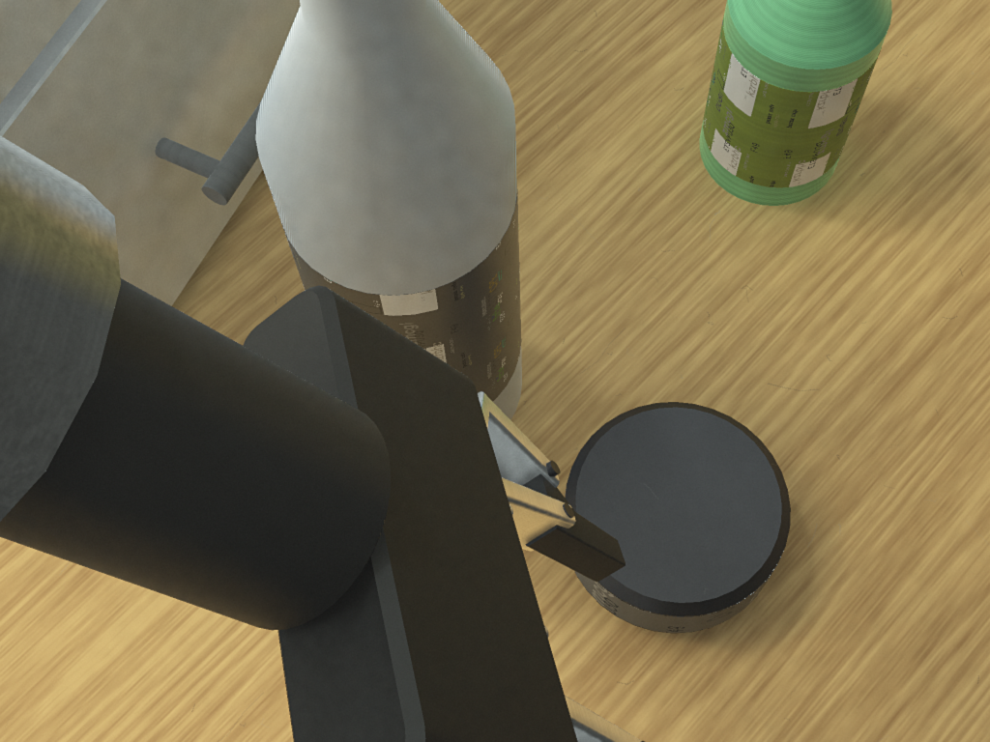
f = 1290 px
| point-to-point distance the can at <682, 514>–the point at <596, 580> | 11.0 centimetres |
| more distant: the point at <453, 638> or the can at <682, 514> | The can at <682, 514> |
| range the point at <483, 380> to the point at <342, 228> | 12.6 centimetres |
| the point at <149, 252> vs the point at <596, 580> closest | The point at <596, 580> |
